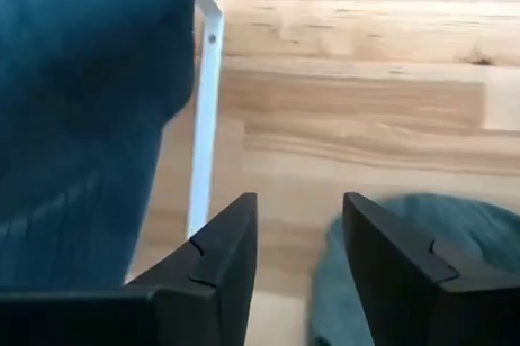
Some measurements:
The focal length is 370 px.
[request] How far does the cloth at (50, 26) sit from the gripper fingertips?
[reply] 99mm
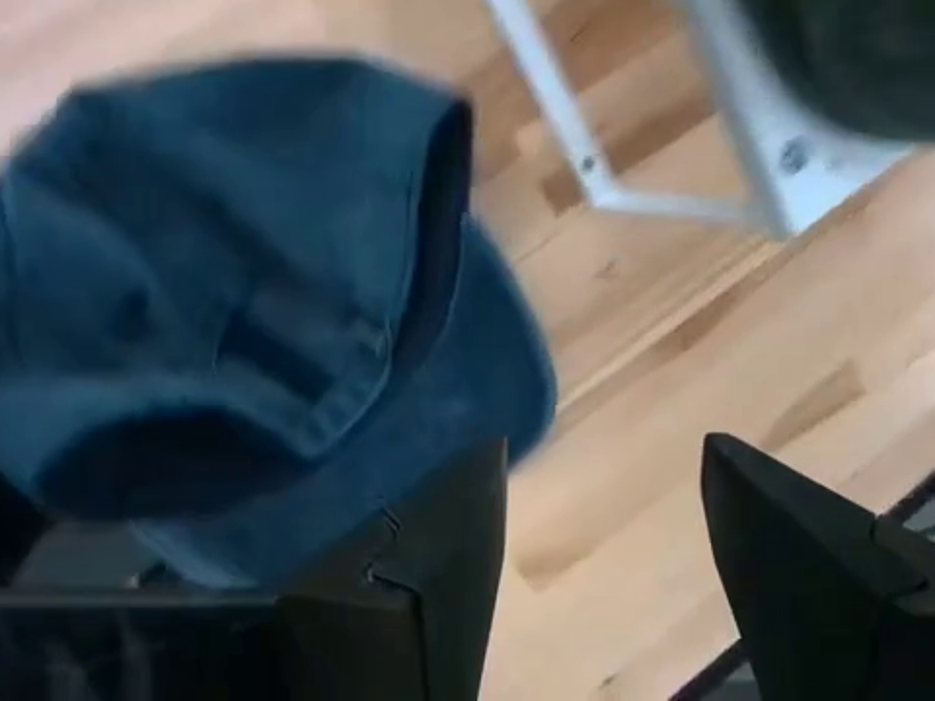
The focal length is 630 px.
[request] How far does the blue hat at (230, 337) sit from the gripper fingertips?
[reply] 209mm
